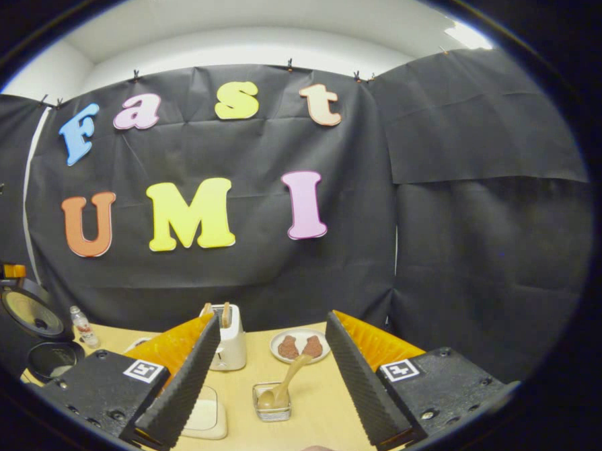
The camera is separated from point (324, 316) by 94cm.
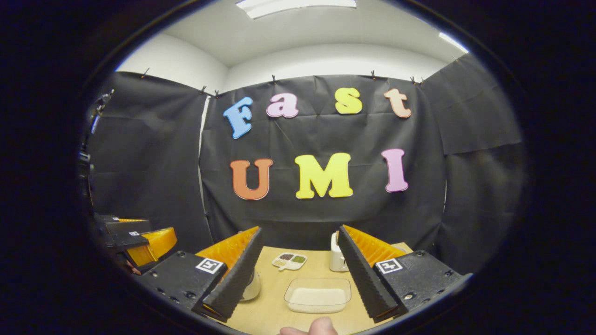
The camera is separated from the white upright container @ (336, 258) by 53cm.
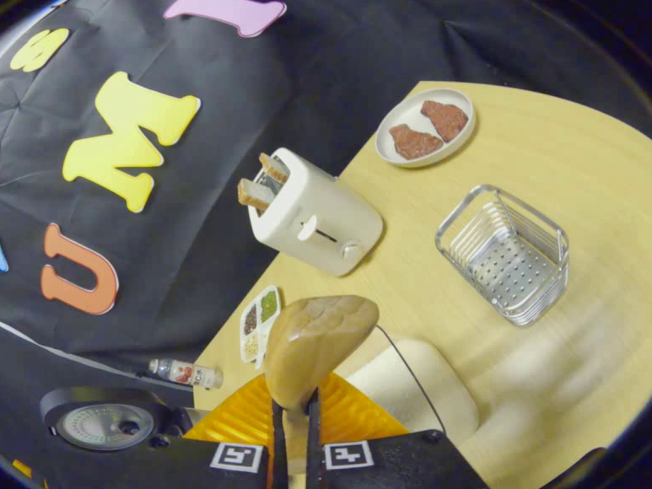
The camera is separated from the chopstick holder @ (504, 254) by 23cm.
